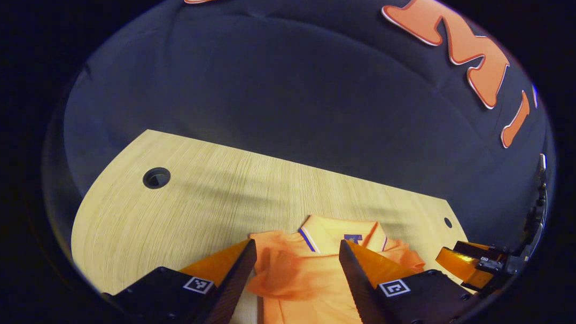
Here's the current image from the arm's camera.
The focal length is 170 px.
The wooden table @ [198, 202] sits 24.7 centimeters from the camera.
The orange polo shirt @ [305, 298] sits 15.1 centimeters from the camera.
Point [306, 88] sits 27.2 centimeters from the camera.
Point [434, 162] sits 34.3 centimeters from the camera.
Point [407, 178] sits 40.2 centimeters from the camera.
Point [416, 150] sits 32.8 centimeters from the camera.
